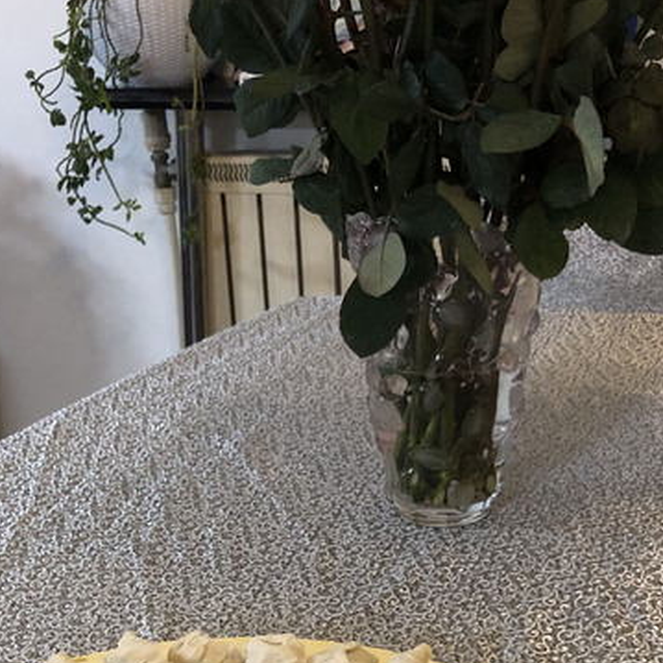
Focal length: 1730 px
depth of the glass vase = 1.125 m
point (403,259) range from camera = 0.978 m
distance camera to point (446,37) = 1.003 m
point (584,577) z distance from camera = 1.121 m
